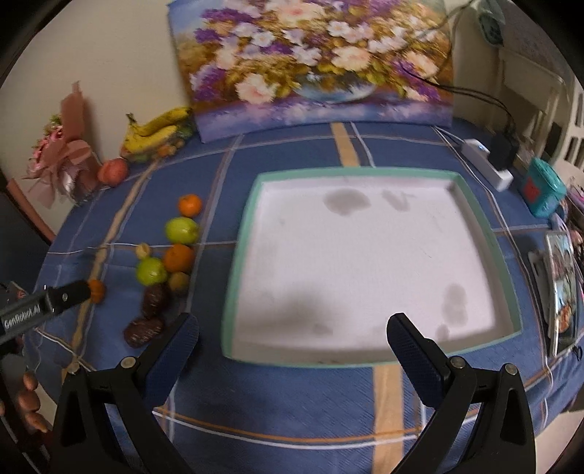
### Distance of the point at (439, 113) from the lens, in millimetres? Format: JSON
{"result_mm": 352}

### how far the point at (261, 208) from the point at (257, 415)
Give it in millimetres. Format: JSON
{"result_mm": 241}

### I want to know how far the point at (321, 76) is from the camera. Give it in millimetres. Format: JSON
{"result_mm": 342}

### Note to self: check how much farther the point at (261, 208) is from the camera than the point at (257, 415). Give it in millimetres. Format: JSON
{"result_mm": 131}

